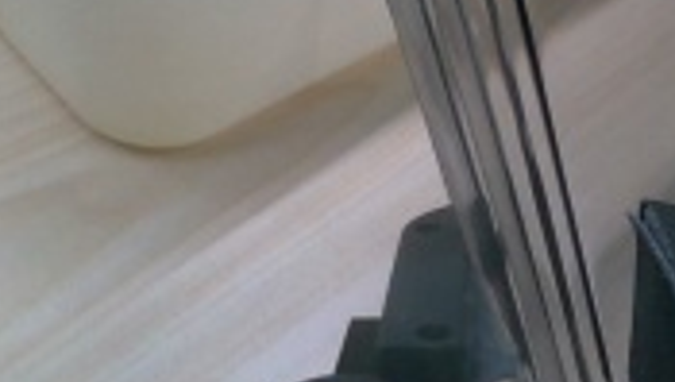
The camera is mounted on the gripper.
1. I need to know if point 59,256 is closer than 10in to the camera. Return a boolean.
true
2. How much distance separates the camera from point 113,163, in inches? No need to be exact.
about 9in
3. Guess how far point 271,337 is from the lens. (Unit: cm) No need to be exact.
about 20cm
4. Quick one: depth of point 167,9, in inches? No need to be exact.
about 7in
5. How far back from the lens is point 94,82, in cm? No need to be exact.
about 21cm
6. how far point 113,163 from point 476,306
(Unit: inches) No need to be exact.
about 7in
